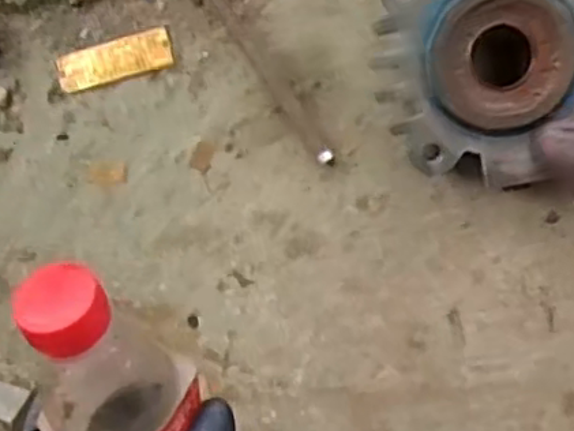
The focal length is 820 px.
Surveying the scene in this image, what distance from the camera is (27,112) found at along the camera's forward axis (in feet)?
1.821

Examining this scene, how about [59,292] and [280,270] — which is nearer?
[59,292]

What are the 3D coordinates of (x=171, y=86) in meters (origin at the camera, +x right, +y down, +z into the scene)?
(-0.075, -0.084, 0.535)

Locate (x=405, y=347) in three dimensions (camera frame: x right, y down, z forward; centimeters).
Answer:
(7.2, 7.9, 48.9)

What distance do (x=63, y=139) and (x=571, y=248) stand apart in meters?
0.333

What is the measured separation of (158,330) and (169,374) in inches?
8.04

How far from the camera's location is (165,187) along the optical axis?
1.749 feet

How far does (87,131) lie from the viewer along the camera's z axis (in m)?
0.546

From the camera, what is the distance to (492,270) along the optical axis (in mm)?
485

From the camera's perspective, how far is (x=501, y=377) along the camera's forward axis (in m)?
0.482

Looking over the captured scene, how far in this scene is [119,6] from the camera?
1.784 ft

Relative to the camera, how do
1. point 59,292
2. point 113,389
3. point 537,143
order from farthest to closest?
point 537,143 → point 113,389 → point 59,292

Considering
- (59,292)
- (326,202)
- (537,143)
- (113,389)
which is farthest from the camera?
(326,202)

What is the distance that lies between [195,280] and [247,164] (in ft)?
0.271

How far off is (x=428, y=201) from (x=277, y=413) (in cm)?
16.5

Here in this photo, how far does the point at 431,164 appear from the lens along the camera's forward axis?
1.518 ft

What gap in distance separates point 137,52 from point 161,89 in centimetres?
2.9

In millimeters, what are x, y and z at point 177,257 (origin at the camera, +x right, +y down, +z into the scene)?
(-71, 27, 534)

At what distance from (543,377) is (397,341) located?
0.088 m

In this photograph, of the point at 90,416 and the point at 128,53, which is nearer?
the point at 90,416

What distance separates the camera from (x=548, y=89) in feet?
1.457

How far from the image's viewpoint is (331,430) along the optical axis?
1.641 feet

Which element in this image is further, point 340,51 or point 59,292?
point 340,51
